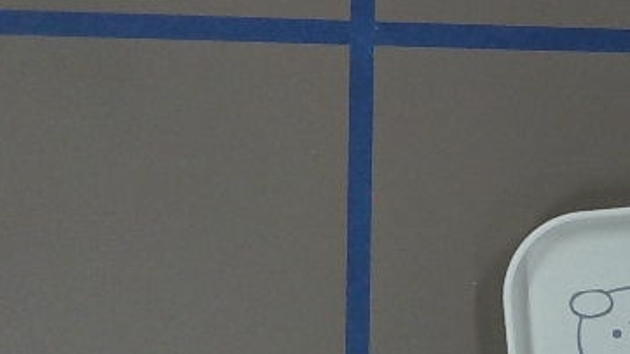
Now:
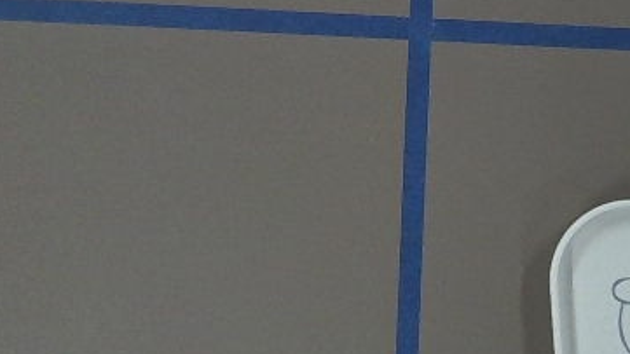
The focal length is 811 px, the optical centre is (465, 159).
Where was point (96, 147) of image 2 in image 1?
[20, 166]
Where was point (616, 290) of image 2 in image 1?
[574, 304]
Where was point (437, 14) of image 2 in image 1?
[379, 17]
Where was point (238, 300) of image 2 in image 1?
[176, 324]
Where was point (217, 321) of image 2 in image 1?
[155, 346]
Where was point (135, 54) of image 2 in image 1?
[57, 66]
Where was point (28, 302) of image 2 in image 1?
out of view
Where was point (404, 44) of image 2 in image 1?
[344, 49]
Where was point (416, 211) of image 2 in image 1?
[362, 226]
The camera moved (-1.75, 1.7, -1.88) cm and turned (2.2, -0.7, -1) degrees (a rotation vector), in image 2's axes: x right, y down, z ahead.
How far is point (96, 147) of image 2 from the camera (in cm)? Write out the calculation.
Match in image 1: (20, 166)
Lens distortion: small
Without the rotation = (20, 166) rotated by (-2.2, 0.7, 1) degrees = (32, 189)
Disparity in x = 32 - 96 = -64 px
Pixels from centre = 32 - 465 = -433 px
Depth = (focal length · move right - pixels from centre · move ahead) / disparity = (811 · (-1.75) - (-433) · (-1.88)) / (-64) = (-1419.25 - 814.04) / (-64) = -2233.29 / (-64) = 34.9 cm
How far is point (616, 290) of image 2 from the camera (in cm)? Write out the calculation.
Match in image 1: (574, 304)
Lens distortion: small
Without the rotation = (574, 304) rotated by (-2.2, 0.7, 1) degrees = (582, 339)
Disparity in y = 339 - 290 = 49 px
Pixels from centre = 339 - 159 = 180 px
Depth = (focal length · move down - pixels from centre · move ahead) / disparity = (811 · 1.7 - 180 · (-1.88)) / 49 = (1378.7 - (-338.4)) / 49 = 1717.1 / 49 = 35.0 cm
